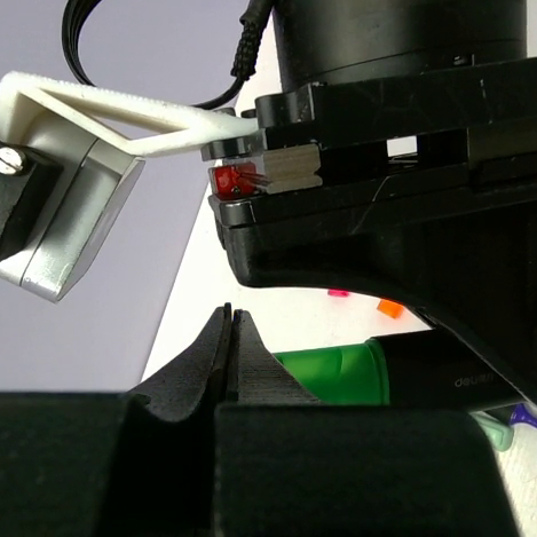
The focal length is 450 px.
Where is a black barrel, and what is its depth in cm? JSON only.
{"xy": [339, 34], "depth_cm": 8.9}
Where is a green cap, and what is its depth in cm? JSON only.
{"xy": [346, 374], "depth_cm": 12.8}
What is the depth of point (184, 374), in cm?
9.0
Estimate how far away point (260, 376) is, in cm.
8.9
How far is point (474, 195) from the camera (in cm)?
8.7
